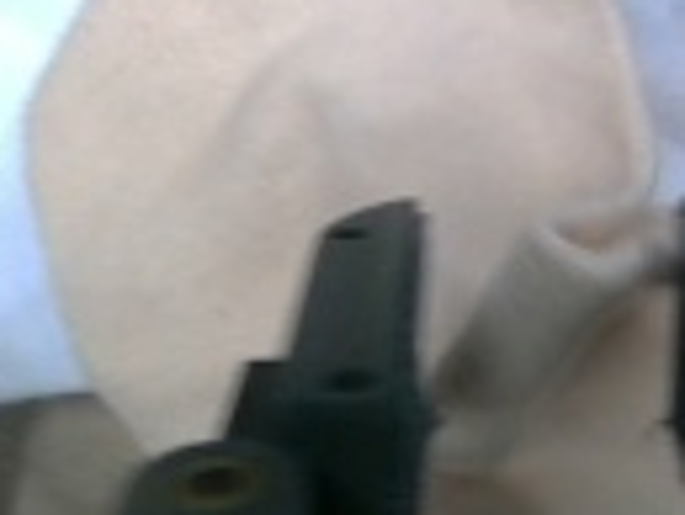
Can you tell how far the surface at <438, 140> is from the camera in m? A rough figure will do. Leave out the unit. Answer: 0.12
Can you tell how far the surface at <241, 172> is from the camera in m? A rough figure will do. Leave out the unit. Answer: 0.14
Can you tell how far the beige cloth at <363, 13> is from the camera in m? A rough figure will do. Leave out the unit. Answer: 0.13
